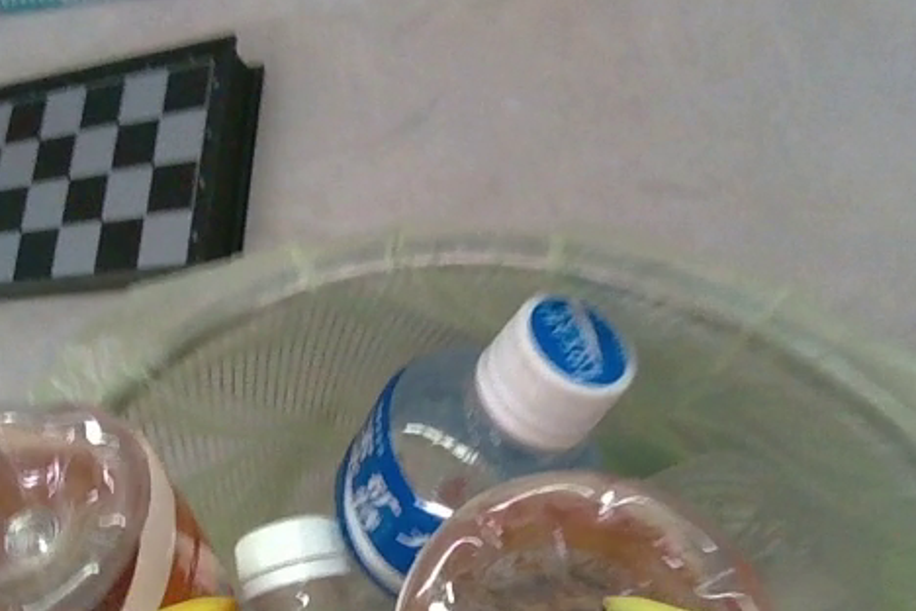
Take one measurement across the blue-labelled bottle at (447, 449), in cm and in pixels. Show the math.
Actual size ≈ 7.7 cm
Opposite edges: (341, 516), (622, 341)
Apparent size = √((622 - 341)² + (516 - 341)²) = 331 px
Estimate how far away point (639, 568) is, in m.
0.14
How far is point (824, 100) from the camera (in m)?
0.44
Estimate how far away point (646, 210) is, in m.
0.46
